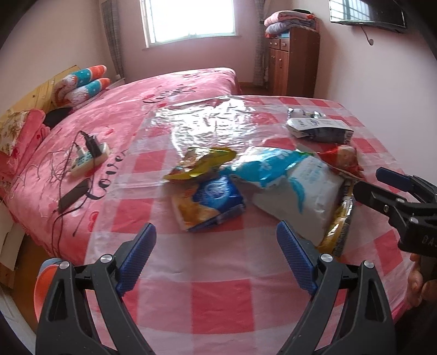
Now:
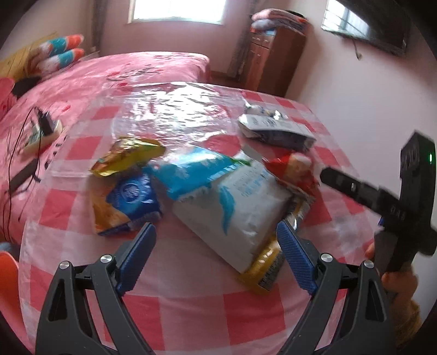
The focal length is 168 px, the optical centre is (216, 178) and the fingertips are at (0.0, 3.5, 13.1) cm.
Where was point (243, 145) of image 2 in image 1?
[296, 144]
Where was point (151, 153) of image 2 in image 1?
[224, 158]
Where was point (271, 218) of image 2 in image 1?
[332, 198]
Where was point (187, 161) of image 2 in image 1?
[266, 157]
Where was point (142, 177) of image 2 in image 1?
[221, 178]
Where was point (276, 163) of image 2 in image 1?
[329, 154]
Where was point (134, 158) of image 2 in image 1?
[210, 163]
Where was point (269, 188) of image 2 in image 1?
[327, 175]
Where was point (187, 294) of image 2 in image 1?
[275, 271]
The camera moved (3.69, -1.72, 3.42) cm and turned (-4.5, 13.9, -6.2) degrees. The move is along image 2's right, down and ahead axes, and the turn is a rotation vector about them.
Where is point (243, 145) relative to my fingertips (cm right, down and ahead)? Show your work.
Same point in image 1: (296, 144)
Lens distortion: too large to triangulate
Depth by eye ≈ 25.8 cm
Right of the camera ≈ 4.3 cm
Down from the camera ≈ -5.2 cm
Offset = (right, down, depth) − fingertips = (4.3, -5.2, 25.8) − (0.0, 3.5, 13.1) = (4.3, -8.7, 12.7) cm
If I closed now, would that point be between the fingertips? no
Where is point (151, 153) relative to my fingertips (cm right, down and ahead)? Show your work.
Same point in image 1: (224, 158)
Lens distortion: too large to triangulate
Depth by eye ≈ 18.5 cm
Right of the camera ≈ -7.6 cm
Down from the camera ≈ -2.8 cm
Offset = (right, down, depth) − fingertips = (-7.6, -2.8, 18.5) − (0.0, 3.5, 13.1) = (-7.6, -6.3, 5.4) cm
If I closed now, would that point be between the fingertips? no
